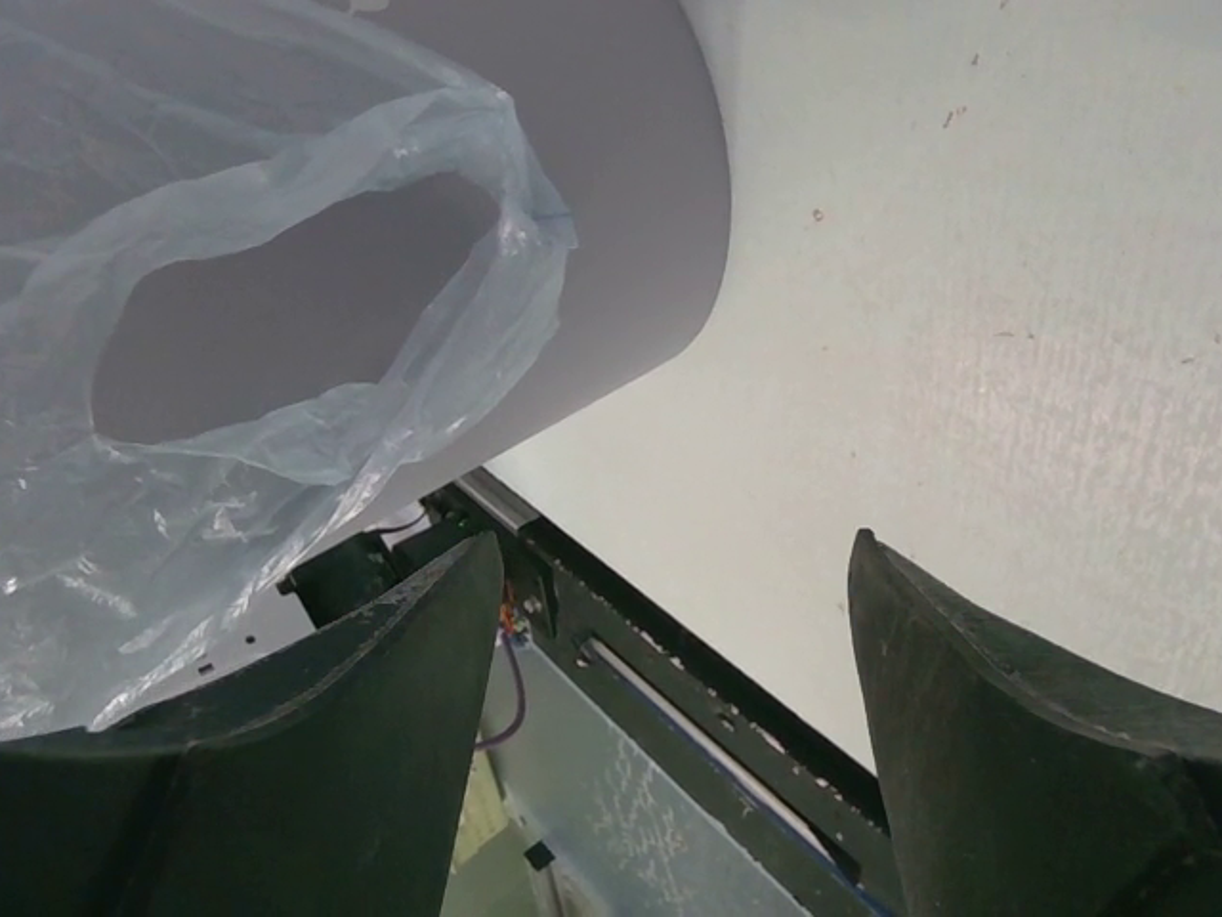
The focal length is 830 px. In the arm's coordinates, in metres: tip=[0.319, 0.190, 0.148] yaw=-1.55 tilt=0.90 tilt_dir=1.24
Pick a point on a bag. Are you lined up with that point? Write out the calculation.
Bag: pixel (109, 138)
Spot straight below the gripper: (1064, 332)
Gap right in the image ≈ -0.124 m
Gap up in the image ≈ 0.057 m
Image right, in the arm's axes = (cos(yaw), sin(yaw)) = (cos(-1.55), sin(-1.55)) = (0.021, -1.000)
Image up, in the arm's axes = (-sin(yaw), cos(yaw)) = (1.000, 0.021)
Move = gap right · image right + gap up · image up = -0.124 · (0.021, -1.000) + 0.057 · (1.000, 0.021) = (0.054, 0.125) m
Goal = tip + move = (0.319, 0.190) + (0.054, 0.125) = (0.373, 0.315) m
Length of the move = √(0.054² + 0.125²) = 0.136 m
Lined up (within 0.02 m)? 0.136 ≥ 0.02, so no
